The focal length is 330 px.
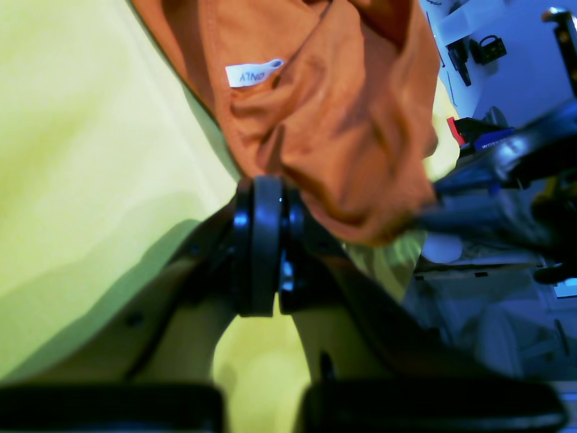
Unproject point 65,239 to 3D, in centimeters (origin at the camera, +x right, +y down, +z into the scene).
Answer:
(-7.5, 0.8, 10.3)

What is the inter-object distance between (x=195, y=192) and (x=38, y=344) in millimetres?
81

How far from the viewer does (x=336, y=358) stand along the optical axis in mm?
75

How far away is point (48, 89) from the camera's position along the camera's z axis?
0.11m

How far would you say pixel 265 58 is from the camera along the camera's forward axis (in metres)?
0.19

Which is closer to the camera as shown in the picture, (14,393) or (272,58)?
(14,393)

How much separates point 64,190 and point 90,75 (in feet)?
0.16

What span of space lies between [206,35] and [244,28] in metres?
0.04

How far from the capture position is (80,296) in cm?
10.2

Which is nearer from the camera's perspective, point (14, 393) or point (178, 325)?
point (14, 393)

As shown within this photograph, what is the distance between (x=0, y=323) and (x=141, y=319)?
2.34 inches

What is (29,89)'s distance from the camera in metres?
0.10

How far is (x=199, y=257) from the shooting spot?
0.08 meters

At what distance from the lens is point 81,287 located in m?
0.10

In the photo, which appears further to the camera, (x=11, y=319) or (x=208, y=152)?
(x=208, y=152)

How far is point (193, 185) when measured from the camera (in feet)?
0.48

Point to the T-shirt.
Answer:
[339, 133]

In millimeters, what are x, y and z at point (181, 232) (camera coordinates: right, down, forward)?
(-46, 7, 136)
